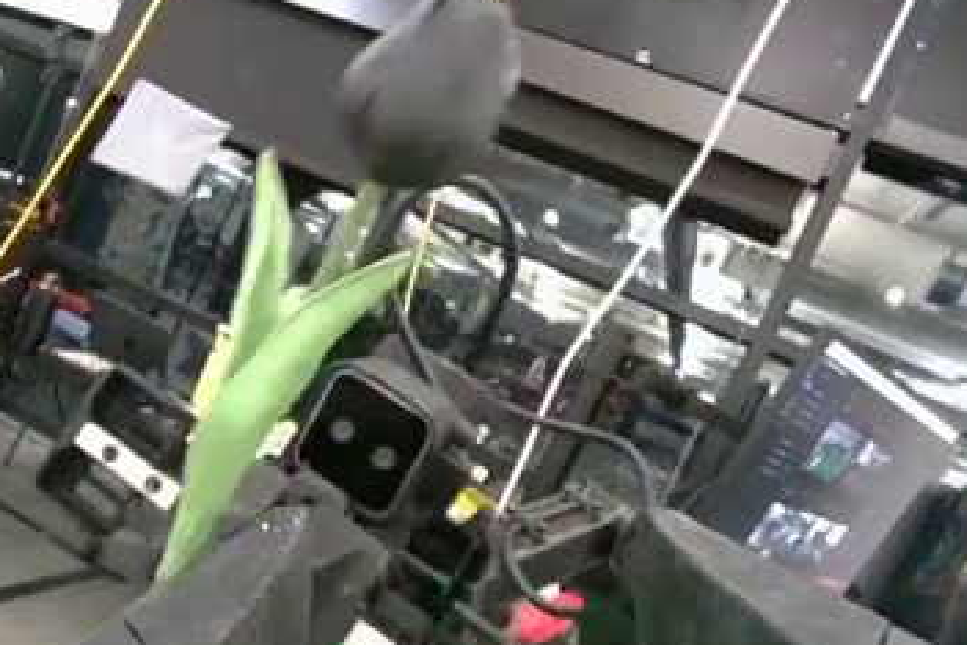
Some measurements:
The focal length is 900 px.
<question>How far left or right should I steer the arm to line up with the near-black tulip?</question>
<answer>Left 0.4 cm</answer>
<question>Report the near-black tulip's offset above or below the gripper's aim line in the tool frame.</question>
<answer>Up 5.3 cm</answer>
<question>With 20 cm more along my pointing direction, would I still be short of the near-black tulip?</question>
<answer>No</answer>
